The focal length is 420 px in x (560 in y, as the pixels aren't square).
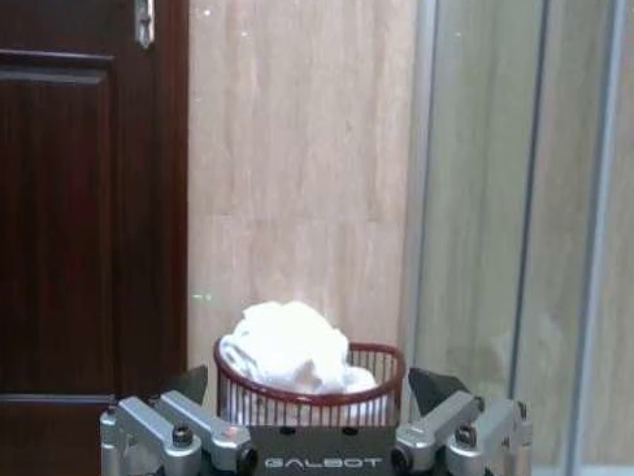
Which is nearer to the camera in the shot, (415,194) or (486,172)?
(486,172)

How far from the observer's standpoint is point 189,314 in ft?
3.107

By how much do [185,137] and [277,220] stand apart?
243mm

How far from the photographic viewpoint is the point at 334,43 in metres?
0.947

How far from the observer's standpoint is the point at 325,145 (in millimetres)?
963

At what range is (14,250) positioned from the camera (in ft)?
3.213

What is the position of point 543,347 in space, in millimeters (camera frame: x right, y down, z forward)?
(309, 113, 598)

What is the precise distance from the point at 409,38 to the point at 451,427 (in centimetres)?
92.2

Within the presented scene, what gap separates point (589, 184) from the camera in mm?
549

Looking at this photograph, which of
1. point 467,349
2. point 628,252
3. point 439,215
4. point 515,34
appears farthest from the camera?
point 439,215

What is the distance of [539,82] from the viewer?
23.88 inches

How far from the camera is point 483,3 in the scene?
0.745 m

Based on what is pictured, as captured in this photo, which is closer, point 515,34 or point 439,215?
point 515,34

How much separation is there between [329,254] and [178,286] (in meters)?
0.345

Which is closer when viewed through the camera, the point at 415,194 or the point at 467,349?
the point at 467,349

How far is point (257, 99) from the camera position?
3.052 feet

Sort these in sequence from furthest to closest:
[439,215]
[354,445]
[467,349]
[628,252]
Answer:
1. [439,215]
2. [467,349]
3. [628,252]
4. [354,445]

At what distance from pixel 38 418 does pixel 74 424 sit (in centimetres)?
9.0

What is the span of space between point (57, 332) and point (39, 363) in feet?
0.253

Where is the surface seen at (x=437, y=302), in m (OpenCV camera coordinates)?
(0.243, 0.098, 0.873)

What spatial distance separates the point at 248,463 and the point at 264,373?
0.622 m

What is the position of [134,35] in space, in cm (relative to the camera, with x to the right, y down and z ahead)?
(-42.7, -35.5, 96.9)

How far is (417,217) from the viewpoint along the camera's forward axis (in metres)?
0.961
